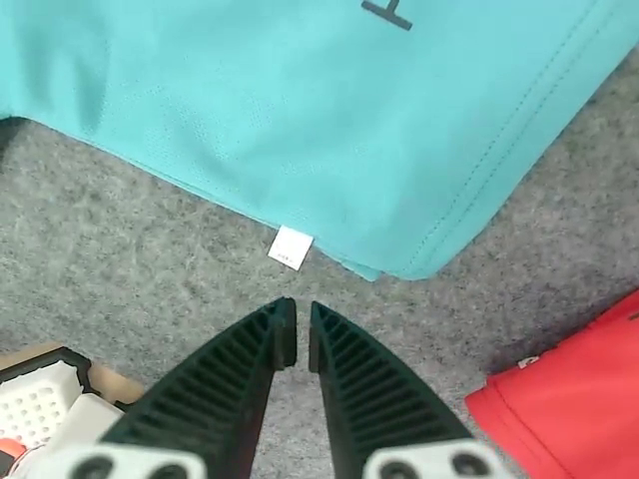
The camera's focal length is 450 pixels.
Give me the depth of the small white tag seen at x=291, y=247. 202 mm
Give me the depth of pixel x=171, y=110. 177 mm
Give me the depth of pixel x=167, y=126. 180 mm
Give me the depth of pixel x=339, y=223. 194 mm
Give me the depth of pixel x=53, y=257. 216 mm
Give me the depth of pixel x=303, y=80. 168 mm
Between the small white tag seen at x=291, y=247 and pixel x=506, y=259, what's the distance? 95 mm
Tell me the distance from the camera to pixel x=506, y=259. 199 mm
